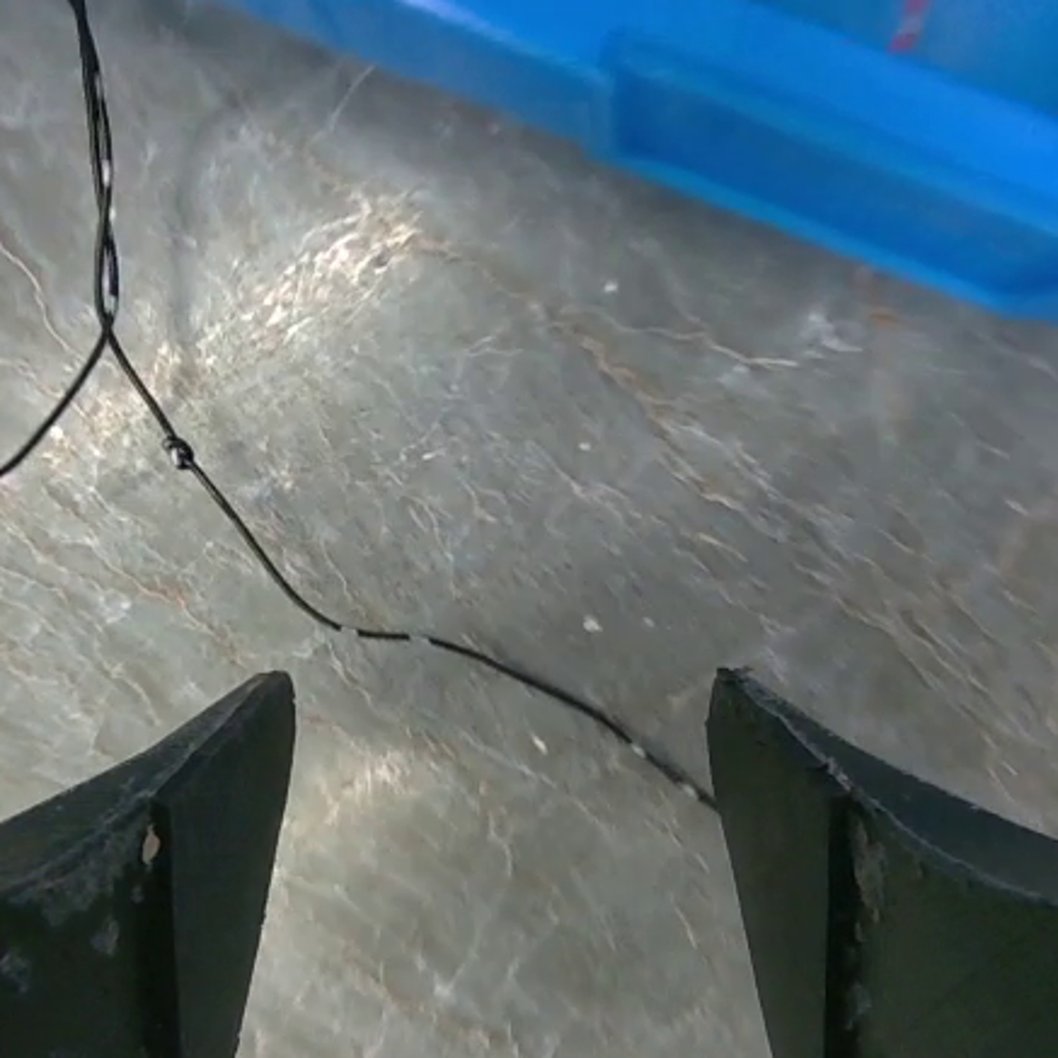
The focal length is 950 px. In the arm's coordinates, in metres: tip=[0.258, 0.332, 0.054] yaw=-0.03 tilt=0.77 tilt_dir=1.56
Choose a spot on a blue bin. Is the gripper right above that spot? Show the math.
Blue bin: at (938, 163)
Where the gripper would land: (501, 657)
Error right in the picture ≈ 0.056 m
Error up in the picture ≈ 0.073 m
Picture right, in the arm's axes = (cos(yaw), sin(yaw)) = (cos(-0.03), sin(-0.03)) = (1.000, -0.030)
Picture up, in the arm's axes = (-sin(yaw), cos(yaw)) = (0.030, 1.000)
Move = error right * picture right + error up * picture up = 0.056 * (1.000, -0.030) + 0.073 * (0.030, 1.000) = (0.058, 0.071) m
New position = tip + move = (0.258, 0.332) + (0.058, 0.071) = (0.316, 0.403) m
Distance to move = sqrt(0.058^2 + 0.071^2) = 0.092 m
Lined up (within 0.02 m)? 0.092 >= 0.02, so no
